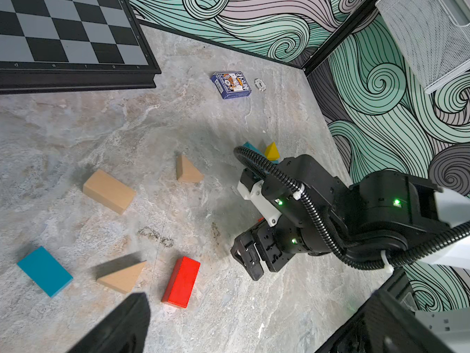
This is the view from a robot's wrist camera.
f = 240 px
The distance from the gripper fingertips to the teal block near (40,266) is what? Around 29 cm
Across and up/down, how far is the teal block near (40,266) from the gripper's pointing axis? 24 cm to the left, then 12 cm down
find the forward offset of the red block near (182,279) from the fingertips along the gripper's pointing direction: Around 17 cm
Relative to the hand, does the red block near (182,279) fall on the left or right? Left
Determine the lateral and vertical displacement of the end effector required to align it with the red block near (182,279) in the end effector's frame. 10 cm to the left, then 19 cm down
